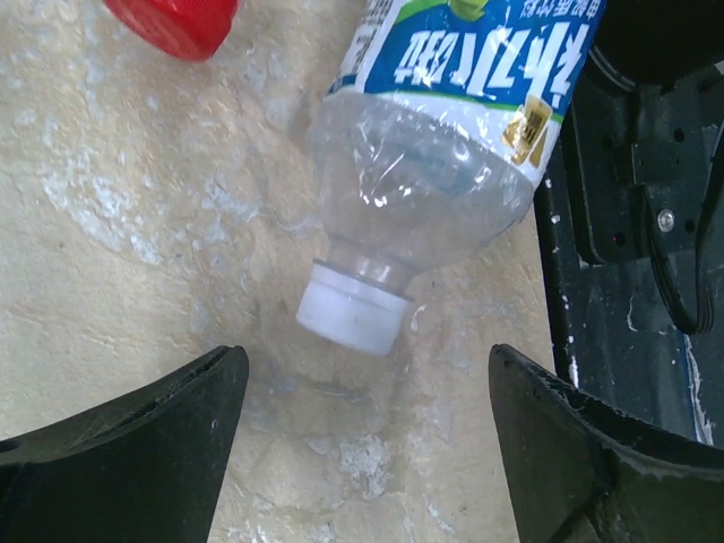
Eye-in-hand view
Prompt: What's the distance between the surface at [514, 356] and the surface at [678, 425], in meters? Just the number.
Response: 0.142

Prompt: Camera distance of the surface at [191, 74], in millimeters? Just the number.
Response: 163

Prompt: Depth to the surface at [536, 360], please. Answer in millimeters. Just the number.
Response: 199

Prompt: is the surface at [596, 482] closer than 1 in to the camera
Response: nope

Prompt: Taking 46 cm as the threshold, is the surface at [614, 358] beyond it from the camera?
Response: nope

